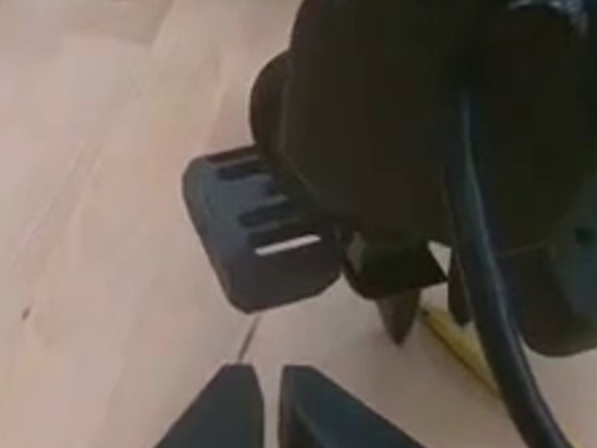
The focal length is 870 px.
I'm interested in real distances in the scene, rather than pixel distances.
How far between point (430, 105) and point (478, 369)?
0.196 meters

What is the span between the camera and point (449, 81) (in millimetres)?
161

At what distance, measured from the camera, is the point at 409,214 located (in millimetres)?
179

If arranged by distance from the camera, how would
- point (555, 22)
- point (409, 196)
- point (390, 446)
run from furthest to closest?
point (409, 196)
point (555, 22)
point (390, 446)

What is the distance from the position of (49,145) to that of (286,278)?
19.8 centimetres

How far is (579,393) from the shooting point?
339 millimetres

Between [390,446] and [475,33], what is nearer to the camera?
[390,446]

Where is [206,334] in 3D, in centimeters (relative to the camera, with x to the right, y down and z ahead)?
(-3.7, 4.4, 33.8)

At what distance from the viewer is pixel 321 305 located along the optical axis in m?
0.356

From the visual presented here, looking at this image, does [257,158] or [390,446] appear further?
[257,158]

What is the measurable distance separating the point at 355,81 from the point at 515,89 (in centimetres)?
2.8

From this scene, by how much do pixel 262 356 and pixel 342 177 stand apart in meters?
0.169

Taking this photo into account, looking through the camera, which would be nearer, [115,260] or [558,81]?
[558,81]

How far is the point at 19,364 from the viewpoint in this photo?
319mm

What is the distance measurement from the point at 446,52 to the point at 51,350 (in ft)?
0.723

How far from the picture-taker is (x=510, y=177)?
0.552ft

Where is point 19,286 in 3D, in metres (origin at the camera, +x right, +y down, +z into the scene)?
(-0.114, 0.026, 0.345)

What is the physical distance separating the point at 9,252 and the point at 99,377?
0.250ft

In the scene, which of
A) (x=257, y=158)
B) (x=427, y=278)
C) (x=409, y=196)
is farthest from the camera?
(x=427, y=278)

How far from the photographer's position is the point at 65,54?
1.494 feet

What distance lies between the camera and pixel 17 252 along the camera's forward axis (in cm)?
35.7

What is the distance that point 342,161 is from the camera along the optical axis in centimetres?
17.6

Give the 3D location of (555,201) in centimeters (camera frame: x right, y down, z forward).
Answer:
(4.7, -0.4, 16.9)
